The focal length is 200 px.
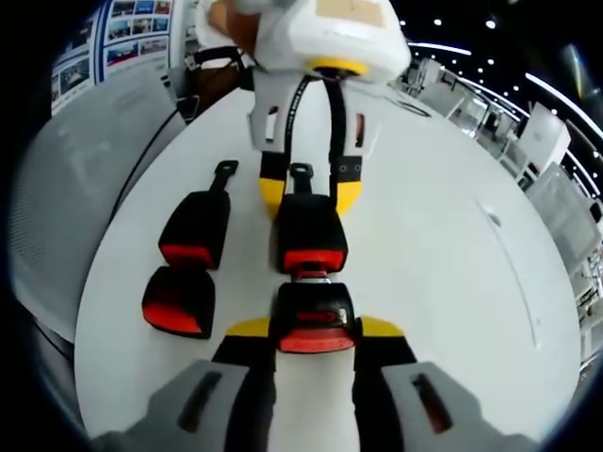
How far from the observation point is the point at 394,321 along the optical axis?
0.452ft

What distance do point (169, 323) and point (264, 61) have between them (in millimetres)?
162

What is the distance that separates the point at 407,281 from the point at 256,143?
17.2 cm

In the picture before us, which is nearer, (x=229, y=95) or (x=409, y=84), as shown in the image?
(x=229, y=95)

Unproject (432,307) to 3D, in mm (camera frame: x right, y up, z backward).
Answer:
(114, -71, -147)

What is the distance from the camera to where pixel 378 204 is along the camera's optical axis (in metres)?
0.224

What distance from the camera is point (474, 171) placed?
0.383 m

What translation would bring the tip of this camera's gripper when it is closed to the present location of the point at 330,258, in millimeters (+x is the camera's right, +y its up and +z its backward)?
(11, 41, -15)

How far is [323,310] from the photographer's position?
10.9cm

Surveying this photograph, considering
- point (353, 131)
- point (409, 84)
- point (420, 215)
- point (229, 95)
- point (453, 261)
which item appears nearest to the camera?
point (353, 131)

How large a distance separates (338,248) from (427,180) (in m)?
0.248

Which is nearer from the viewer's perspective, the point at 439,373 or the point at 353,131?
the point at 439,373

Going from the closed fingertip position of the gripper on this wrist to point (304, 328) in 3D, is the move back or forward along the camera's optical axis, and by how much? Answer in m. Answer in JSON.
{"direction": "back", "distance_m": 0.022}

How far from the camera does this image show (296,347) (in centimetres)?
10.4

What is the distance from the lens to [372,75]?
3.17 inches

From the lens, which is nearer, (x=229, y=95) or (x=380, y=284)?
(x=380, y=284)

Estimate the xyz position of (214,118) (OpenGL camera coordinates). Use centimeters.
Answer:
(-21.1, 25.0, -35.8)

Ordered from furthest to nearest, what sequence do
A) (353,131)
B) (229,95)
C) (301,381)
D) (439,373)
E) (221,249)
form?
(229,95)
(221,249)
(353,131)
(301,381)
(439,373)

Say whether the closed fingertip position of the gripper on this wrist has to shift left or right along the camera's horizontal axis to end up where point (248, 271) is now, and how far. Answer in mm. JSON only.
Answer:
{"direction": "left", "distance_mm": 52}

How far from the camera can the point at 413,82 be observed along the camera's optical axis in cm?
387.8

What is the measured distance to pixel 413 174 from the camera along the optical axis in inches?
11.28

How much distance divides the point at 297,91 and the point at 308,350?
0.560ft

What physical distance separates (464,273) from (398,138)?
33.2cm

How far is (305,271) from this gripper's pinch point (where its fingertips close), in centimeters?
3.5

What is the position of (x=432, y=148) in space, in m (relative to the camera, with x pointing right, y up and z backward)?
(0.314, 0.207, -0.402)

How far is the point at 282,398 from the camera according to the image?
3.72 inches

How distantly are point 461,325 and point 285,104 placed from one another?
0.243m
